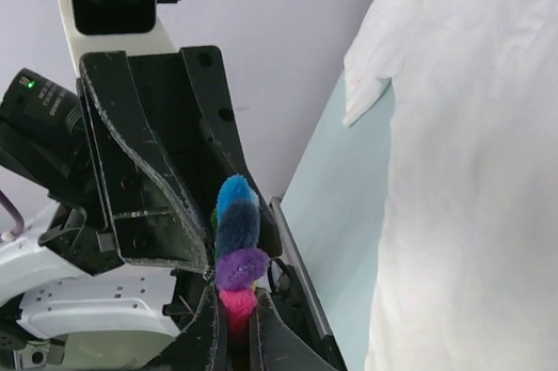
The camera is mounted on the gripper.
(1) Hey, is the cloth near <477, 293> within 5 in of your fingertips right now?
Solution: no
